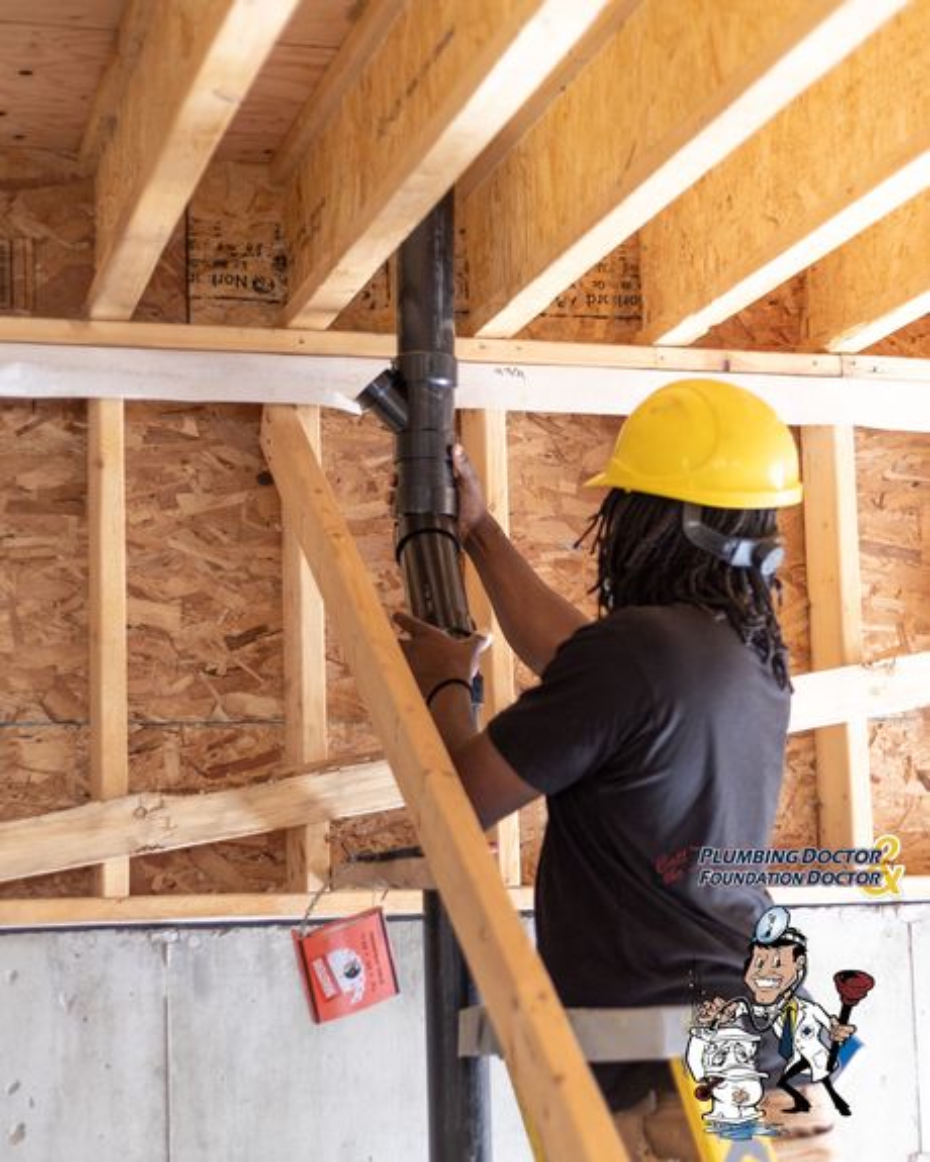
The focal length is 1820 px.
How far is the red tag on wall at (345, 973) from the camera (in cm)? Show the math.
Edge pixels: (335, 920), (357, 1013)
True span ≈ 19.9 cm
Span in pixels = sqrt((357 - 335)^2 + (1013 - 920)^2) = 96 px
Distance from the camera = focal length * true span / span in pixels = 1820 * 19.9 / 96 = 377.3 cm
